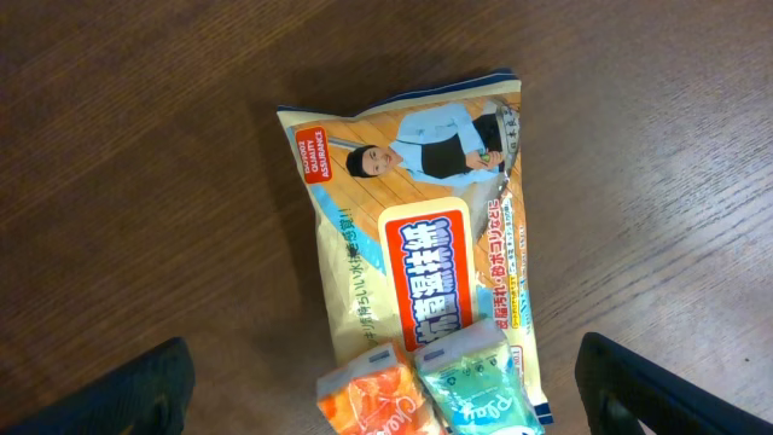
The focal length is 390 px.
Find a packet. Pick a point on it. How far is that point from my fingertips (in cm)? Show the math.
Where the fingertips would meet: at (383, 357), depth ≈ 9.5 cm
Packet: at (425, 150), depth ≈ 20.6 cm
Ahead = object depth - fingertip depth = 20.6 - 9.5 = 11.1 cm
Right of the fingertips ≈ 2.1 cm
Down from the fingertips ≈ -6.9 cm
Distance = √(ahead² + right² + down²) = √(11.1² + 2.1² + (-6.9)²) = 13.2 cm
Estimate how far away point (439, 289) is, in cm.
22.7
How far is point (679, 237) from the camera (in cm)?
26.5
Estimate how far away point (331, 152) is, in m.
0.206
